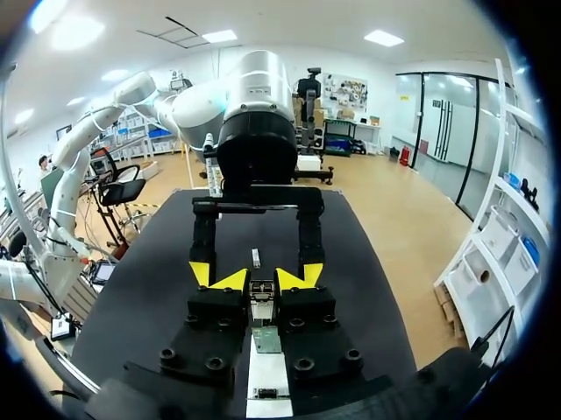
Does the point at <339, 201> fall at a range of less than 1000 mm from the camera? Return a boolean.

true

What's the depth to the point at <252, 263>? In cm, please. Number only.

40.4

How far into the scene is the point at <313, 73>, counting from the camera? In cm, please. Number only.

183.7

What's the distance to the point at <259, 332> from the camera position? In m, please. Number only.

0.155

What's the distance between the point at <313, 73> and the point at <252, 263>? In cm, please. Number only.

234.6

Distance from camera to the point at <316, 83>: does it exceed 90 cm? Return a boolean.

true

